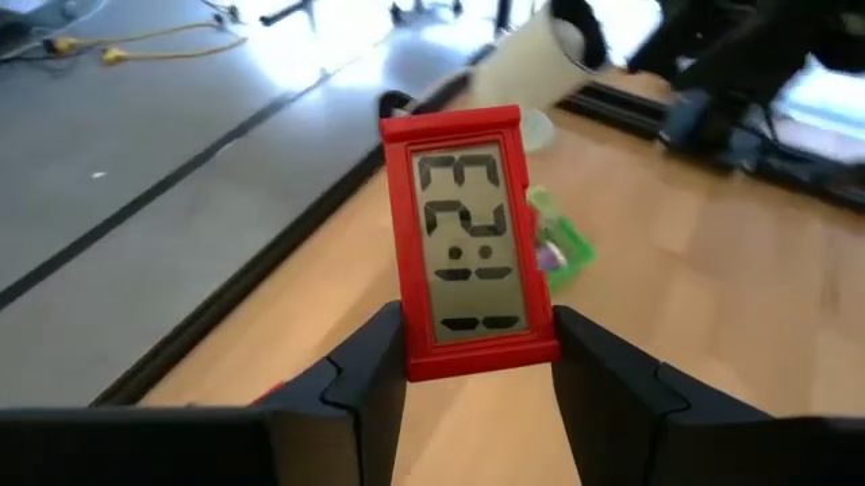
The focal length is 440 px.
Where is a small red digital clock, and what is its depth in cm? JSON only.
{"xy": [465, 242], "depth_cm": 9.9}
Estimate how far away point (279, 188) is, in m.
1.77
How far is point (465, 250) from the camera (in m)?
0.10
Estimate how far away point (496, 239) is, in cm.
9.9
